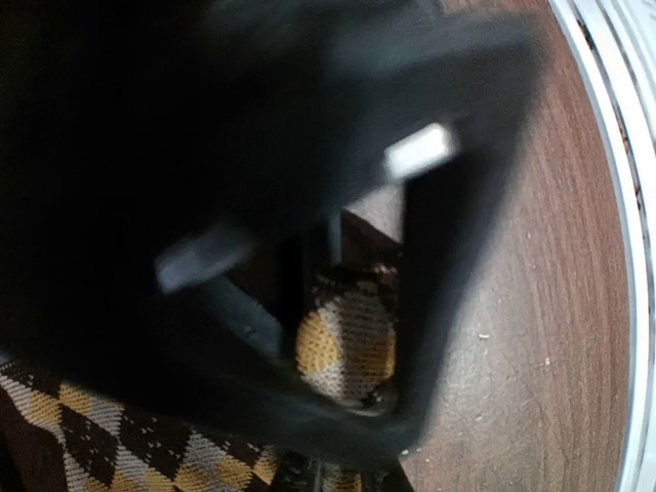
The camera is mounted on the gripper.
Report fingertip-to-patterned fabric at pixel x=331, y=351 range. 3.5 centimetres
